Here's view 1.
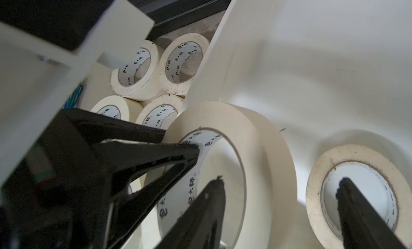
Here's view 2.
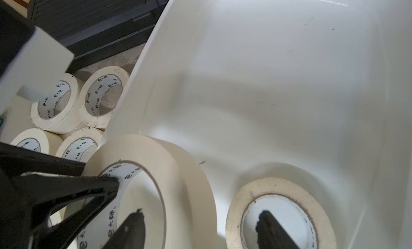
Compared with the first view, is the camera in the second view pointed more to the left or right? Right.
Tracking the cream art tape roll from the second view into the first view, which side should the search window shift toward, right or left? Right.
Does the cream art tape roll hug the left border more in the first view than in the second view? No.
